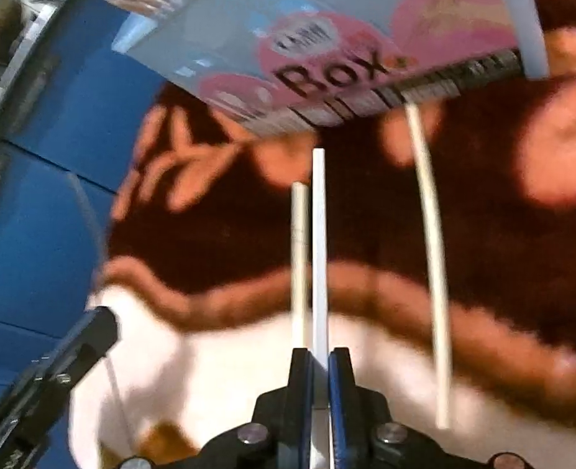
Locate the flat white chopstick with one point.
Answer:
[319, 242]

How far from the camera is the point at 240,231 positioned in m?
0.215

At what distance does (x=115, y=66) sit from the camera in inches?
23.29

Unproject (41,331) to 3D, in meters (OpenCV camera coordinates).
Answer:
(-0.574, 0.210, 0.727)

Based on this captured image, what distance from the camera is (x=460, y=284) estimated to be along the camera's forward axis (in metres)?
0.125

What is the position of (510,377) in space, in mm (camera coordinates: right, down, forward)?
(71, 45, 101)

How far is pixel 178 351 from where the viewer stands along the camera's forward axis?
0.220m

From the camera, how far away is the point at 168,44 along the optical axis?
0.529 feet

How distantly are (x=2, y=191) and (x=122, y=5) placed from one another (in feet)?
2.106

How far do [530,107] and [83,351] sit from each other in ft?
0.751

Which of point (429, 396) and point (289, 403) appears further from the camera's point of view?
point (429, 396)

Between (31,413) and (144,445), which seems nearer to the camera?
(31,413)

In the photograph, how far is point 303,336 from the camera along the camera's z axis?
162mm

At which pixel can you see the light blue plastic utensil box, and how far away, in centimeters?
(347, 37), 14.0 centimeters

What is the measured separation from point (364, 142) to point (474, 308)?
0.319 feet

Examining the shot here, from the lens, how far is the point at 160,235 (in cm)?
27.8

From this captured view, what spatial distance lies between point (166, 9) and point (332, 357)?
15.2 centimetres

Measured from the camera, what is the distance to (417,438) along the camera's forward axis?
0.071 m

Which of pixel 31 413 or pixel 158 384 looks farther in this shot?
pixel 158 384
